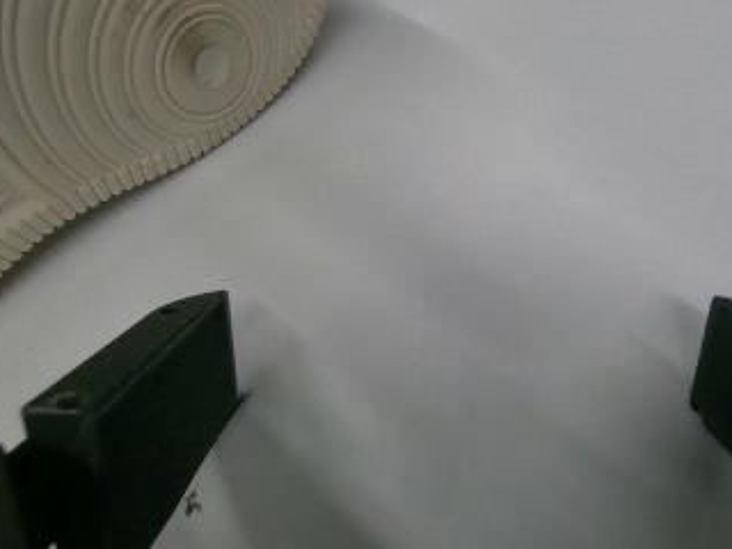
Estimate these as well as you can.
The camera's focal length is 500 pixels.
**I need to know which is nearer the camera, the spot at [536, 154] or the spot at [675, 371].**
the spot at [675, 371]

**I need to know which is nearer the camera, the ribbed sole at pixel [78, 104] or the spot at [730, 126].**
the ribbed sole at pixel [78, 104]

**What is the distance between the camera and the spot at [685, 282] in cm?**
10.4 cm

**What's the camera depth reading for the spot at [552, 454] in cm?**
9.2 cm

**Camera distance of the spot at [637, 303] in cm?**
10.3 cm

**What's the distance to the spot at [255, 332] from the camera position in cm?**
11.0 cm

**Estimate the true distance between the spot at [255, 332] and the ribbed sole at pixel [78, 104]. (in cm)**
5.4 cm

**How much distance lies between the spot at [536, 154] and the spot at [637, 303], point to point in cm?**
4.5 cm

